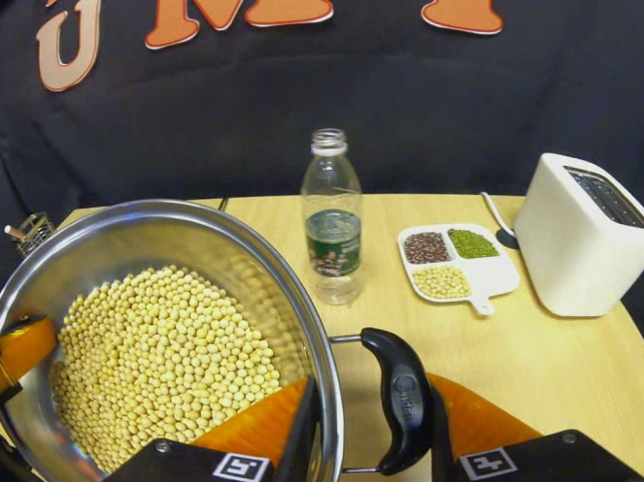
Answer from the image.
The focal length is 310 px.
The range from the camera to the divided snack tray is 38.8 centimetres.
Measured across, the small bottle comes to 5.3 centimetres.
